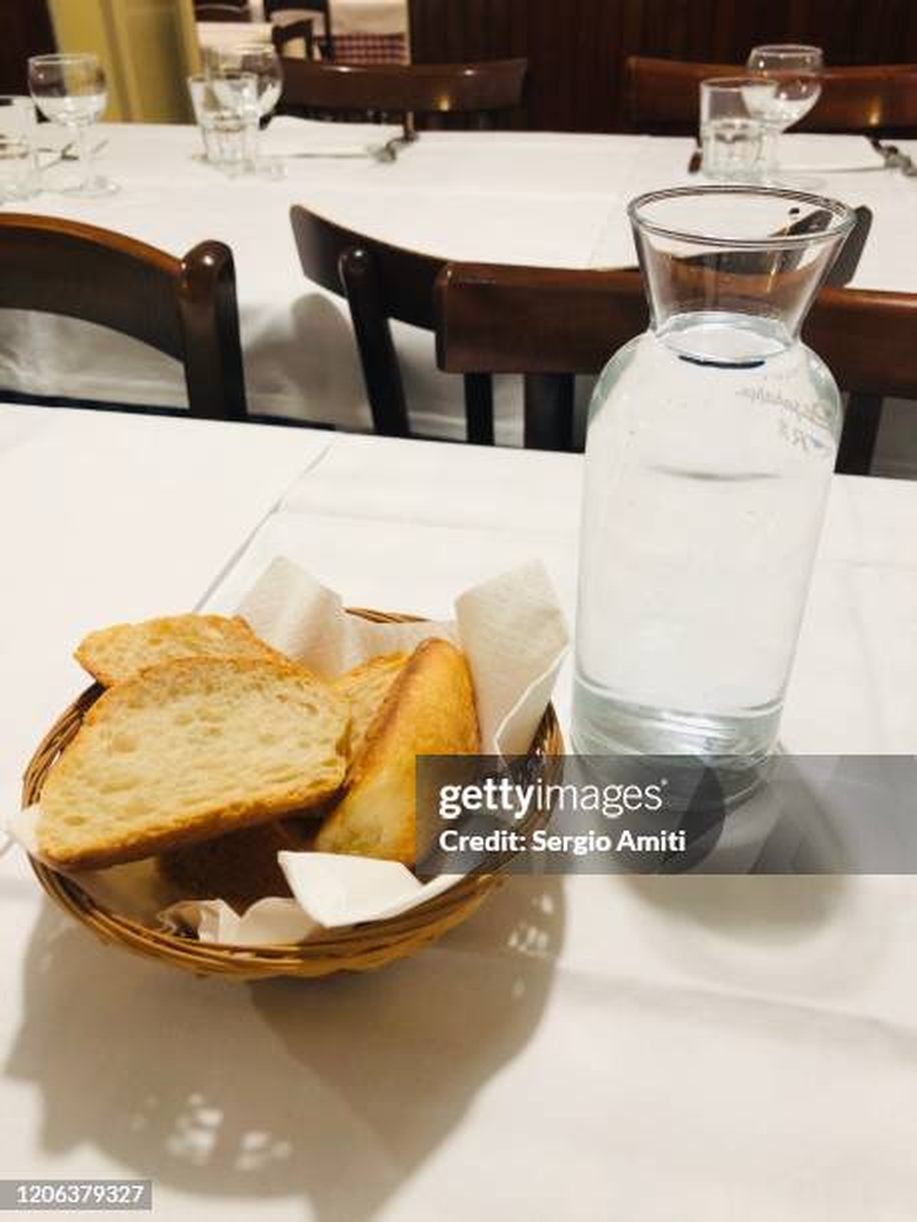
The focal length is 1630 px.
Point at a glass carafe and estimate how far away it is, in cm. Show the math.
Location: (706, 478)
Edges: (666, 753), (750, 190)
Span in pixels = √((750 - 666)² + (753 - 190)²) = 569 px
Physical span ≈ 24.1 cm
Distance = focal length × physical span / span in pixels = 1630 × 24.1 / 569 = 69.0 cm
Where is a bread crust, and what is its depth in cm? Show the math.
Location: (396, 751)
Edges: (356, 853), (456, 649)
Span in pixels = √((456 - 356)² + (853 - 649)²) = 227 px
Physical span ≈ 8.8 cm
Distance = focal length × physical span / span in pixels = 1630 × 8.8 / 227 = 63.2 cm
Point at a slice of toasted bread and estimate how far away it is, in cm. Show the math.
Location: (190, 761)
Edges: (38, 821), (346, 705)
Span in pixels = √((346 - 38)² + (821 - 705)²) = 329 px
Physical span ≈ 12.7 cm
Distance = focal length × physical span / span in pixels = 1630 × 12.7 / 329 = 62.9 cm
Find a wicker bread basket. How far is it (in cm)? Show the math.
Location: (318, 947)
Edges: (46, 891), (502, 879)
Span in pixels = √((502 - 46)² + (891 - 879)²) = 456 px
Physical span ≈ 16.2 cm
Distance = focal length × physical span / span in pixels = 1630 × 16.2 / 456 = 57.9 cm
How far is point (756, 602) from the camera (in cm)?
69.9
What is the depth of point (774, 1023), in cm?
62.9
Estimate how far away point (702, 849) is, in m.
0.70
